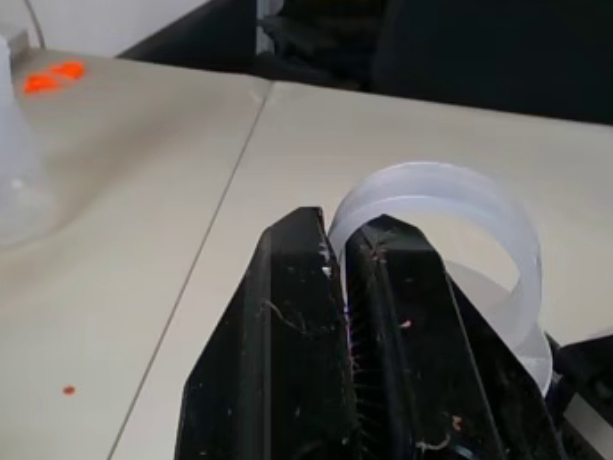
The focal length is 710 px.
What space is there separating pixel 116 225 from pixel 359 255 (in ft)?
1.404

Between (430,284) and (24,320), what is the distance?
37.5cm

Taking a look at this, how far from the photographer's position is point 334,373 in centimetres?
6.6

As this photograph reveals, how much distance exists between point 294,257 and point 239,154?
0.525 meters

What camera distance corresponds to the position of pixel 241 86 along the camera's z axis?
724mm

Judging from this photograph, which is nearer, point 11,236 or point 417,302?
point 417,302

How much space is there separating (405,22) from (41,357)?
1.780 feet

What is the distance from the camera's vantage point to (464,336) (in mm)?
70

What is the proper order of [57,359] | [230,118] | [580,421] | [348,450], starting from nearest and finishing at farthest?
[348,450] → [580,421] → [57,359] → [230,118]

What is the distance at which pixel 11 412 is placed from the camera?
348mm

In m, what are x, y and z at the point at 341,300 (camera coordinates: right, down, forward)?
(0.003, 0.007, 0.074)

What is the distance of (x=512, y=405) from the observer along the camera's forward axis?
0.068 m

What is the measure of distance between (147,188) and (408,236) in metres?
0.468

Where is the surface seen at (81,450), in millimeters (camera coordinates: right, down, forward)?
(-108, 105, 336)

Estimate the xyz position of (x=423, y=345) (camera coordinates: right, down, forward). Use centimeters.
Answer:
(1.1, 1.1, 6.8)

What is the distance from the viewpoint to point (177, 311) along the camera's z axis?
1.391 ft

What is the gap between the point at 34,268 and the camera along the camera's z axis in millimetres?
440

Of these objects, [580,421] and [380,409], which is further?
[580,421]

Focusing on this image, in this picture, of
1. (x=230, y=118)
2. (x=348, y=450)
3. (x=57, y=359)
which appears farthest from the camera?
(x=230, y=118)

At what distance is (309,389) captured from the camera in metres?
0.064

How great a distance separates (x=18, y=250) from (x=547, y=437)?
44.1 cm

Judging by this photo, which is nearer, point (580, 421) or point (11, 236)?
point (580, 421)

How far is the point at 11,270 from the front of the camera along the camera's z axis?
1.429ft
